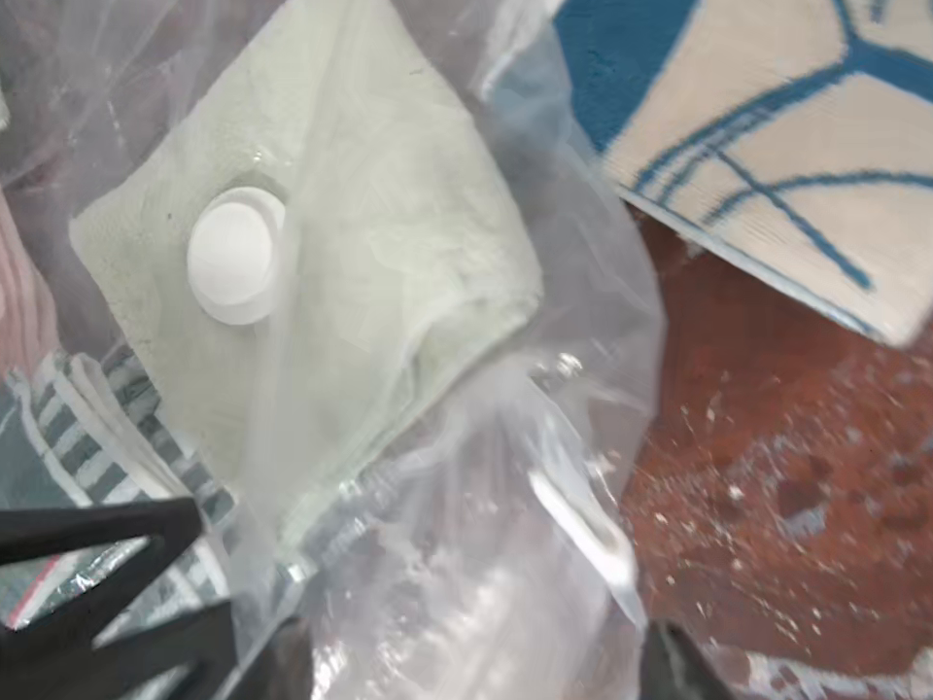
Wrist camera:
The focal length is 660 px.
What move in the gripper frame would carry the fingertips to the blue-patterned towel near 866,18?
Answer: right: 135 mm / up: 59 mm / forward: 181 mm
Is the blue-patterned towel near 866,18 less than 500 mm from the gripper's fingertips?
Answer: yes
